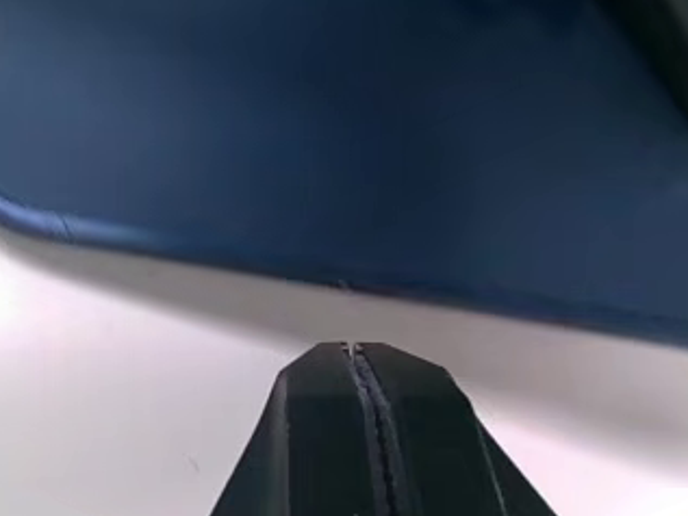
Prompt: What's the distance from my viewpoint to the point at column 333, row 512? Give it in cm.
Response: about 6.4 cm

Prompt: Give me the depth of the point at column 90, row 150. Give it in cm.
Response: about 10.5 cm

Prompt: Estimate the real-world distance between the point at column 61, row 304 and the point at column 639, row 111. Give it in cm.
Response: about 7.5 cm

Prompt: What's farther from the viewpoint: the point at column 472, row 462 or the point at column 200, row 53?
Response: the point at column 200, row 53

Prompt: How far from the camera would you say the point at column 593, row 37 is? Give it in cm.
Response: about 10.2 cm

